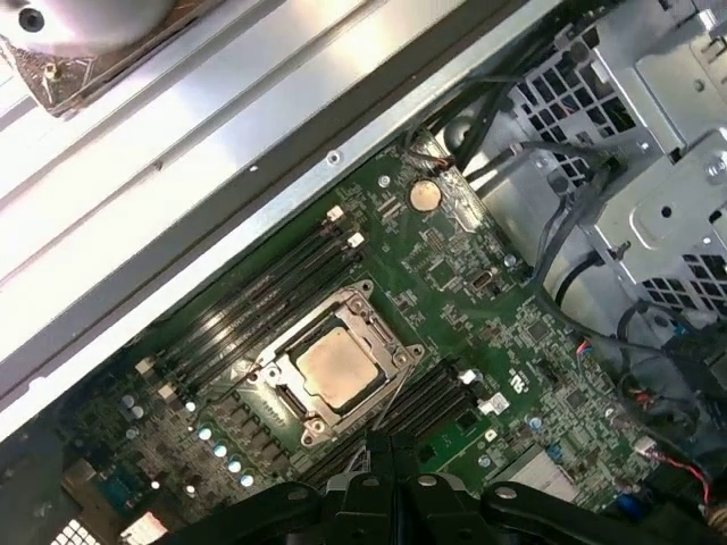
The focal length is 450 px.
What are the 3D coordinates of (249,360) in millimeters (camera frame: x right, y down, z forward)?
(-72, 53, 291)

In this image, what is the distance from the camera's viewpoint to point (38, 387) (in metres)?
0.137

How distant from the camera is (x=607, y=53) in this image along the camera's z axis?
0.729 ft

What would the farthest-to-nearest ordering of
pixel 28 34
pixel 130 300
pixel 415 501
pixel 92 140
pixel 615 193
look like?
pixel 92 140
pixel 28 34
pixel 615 193
pixel 130 300
pixel 415 501

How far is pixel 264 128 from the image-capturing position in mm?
307

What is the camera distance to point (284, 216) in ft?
0.469

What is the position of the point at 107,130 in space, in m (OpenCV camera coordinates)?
(-0.168, -0.098, 0.297)

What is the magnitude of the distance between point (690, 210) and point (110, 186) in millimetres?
346

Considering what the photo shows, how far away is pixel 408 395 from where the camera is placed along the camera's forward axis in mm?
301

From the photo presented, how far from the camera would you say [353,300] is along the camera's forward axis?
0.952 feet

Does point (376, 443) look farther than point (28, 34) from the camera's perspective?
No

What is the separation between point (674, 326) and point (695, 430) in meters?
0.073

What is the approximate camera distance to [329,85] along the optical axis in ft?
1.016

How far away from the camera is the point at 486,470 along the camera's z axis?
1.033 ft

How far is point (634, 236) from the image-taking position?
0.749ft

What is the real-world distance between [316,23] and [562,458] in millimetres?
351

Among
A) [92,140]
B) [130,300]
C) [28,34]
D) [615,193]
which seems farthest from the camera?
[92,140]

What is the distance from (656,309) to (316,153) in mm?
307

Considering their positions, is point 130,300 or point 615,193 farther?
point 615,193

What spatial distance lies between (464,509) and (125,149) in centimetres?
30.2

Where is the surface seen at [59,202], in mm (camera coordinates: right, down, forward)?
(-200, -50, 296)

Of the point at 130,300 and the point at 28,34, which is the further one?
the point at 28,34

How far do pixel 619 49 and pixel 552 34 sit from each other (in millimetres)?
45
